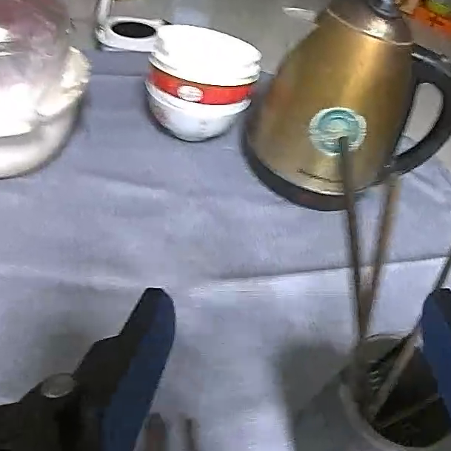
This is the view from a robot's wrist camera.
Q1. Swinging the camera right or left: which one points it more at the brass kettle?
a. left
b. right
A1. b. right

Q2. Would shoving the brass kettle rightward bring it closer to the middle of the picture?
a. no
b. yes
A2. a. no

